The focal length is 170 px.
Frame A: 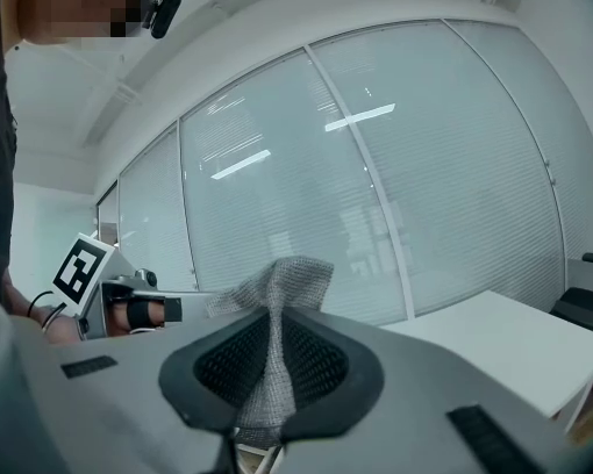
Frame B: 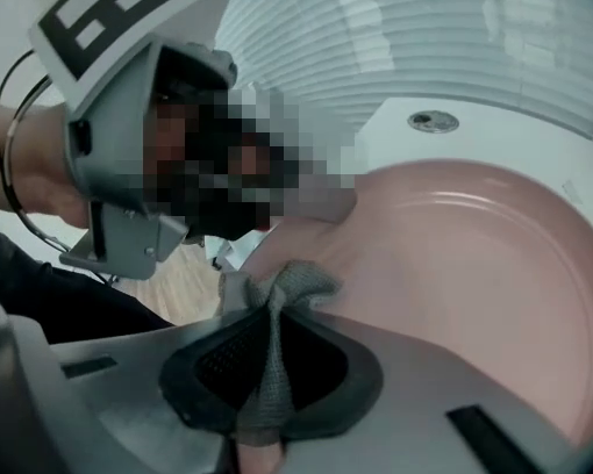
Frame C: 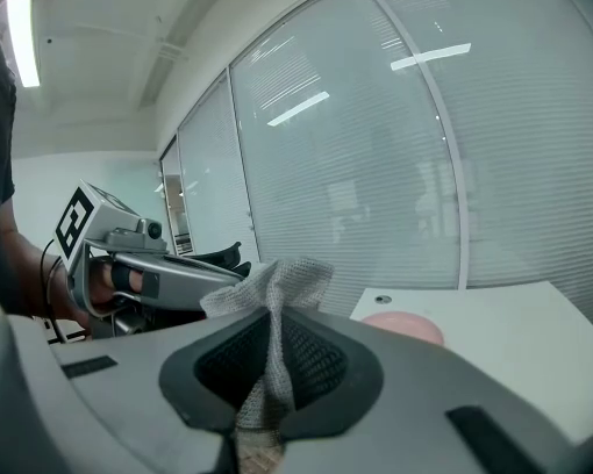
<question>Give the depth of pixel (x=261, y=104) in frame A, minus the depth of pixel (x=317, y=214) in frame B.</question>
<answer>28.7 inches</answer>
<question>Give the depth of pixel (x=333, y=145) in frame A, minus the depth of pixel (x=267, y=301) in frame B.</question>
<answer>24.8 inches</answer>
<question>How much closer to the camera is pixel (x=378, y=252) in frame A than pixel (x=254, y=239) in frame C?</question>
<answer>14.8 inches</answer>
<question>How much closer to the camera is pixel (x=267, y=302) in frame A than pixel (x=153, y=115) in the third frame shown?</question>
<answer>64.9 inches</answer>
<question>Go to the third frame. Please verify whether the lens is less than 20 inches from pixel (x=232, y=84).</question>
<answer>No</answer>
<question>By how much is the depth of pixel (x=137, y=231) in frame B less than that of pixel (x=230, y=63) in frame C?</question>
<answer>31.3 inches</answer>
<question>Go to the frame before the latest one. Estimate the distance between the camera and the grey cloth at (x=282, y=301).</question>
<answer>4.5 inches</answer>
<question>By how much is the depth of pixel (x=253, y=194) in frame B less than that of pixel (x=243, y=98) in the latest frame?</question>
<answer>32.3 inches</answer>
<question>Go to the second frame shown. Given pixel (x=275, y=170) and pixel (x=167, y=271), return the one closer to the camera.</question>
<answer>Pixel (x=275, y=170)</answer>
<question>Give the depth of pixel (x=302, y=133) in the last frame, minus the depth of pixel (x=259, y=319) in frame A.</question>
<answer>26.0 inches</answer>
